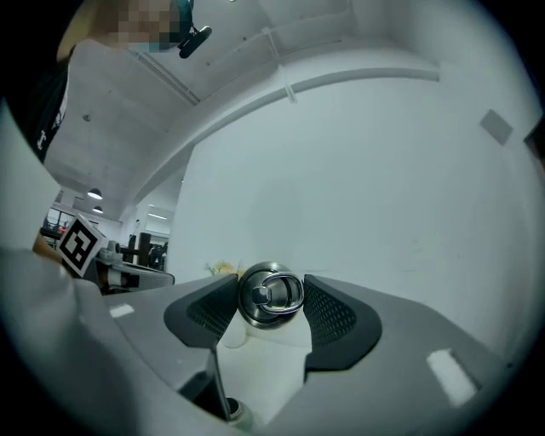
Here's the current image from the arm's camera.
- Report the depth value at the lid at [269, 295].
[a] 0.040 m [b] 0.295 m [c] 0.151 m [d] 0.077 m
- [d]
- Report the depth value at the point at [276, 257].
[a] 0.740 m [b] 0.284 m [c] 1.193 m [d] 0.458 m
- [d]
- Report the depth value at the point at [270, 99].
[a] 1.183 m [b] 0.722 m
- [b]
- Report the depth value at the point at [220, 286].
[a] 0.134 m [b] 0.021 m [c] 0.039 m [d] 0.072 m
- [d]
